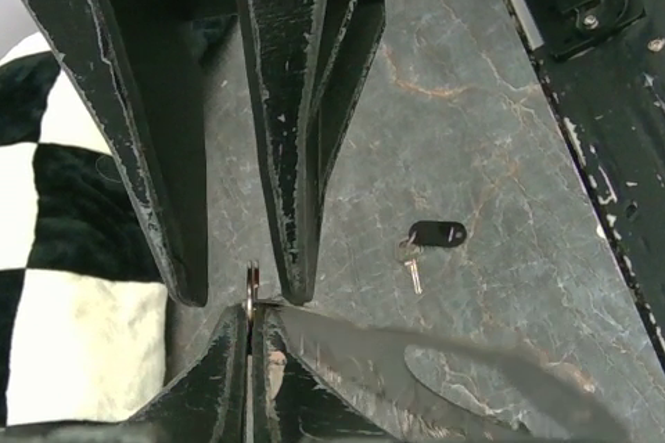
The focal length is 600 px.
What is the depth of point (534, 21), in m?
0.509
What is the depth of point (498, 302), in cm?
43.9
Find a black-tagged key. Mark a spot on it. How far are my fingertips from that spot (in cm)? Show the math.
Where the fingertips would meet: pixel (250, 320), depth ≈ 14.9 cm
Black-tagged key: pixel (434, 233), depth ≈ 49.2 cm
Forward = object depth - fingertip depth = 49.2 - 14.9 = 34.3 cm
Right of the fingertips ≈ 14.6 cm
Down from the fingertips ≈ -2.9 cm
Straight-line distance = √(forward² + right² + down²) = √(34.3² + 14.6² + (-2.9)²) = 37.4 cm
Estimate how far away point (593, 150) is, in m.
0.438
